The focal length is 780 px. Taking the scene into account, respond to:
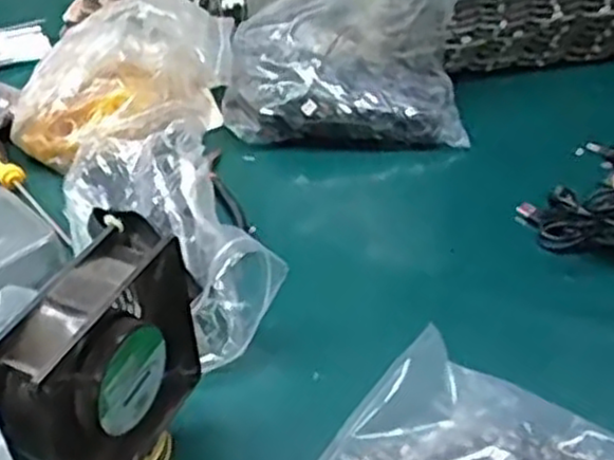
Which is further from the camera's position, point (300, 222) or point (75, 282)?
point (300, 222)

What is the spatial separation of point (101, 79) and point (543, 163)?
0.42 meters

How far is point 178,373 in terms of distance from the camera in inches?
18.40

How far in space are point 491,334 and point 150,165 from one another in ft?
0.98

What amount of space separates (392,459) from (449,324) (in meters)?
0.18

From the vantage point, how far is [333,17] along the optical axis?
2.658 feet

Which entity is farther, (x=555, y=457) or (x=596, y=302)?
(x=596, y=302)

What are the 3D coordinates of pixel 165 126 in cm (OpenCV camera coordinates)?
(-13.0, -9.5, 70.4)

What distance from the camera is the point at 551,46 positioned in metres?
0.84

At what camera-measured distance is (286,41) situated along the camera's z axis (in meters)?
0.77

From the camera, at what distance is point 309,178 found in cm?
76.0

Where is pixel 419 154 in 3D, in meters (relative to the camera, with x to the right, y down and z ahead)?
(0.105, -0.072, 0.747)

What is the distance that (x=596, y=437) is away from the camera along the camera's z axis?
468 millimetres

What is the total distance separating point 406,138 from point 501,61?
18.3cm

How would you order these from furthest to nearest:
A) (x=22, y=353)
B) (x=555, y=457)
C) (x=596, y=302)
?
(x=596, y=302) → (x=555, y=457) → (x=22, y=353)

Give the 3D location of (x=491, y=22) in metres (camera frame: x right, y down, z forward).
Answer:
(0.188, -0.213, 0.810)

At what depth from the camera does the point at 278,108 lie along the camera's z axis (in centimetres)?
73.9

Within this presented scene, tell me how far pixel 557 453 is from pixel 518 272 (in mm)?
169

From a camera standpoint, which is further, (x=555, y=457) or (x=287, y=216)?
(x=287, y=216)

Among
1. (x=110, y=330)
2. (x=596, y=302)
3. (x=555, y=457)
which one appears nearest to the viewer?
(x=110, y=330)

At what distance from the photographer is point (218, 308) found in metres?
0.58

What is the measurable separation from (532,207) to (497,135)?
117 millimetres

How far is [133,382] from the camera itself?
41.8cm
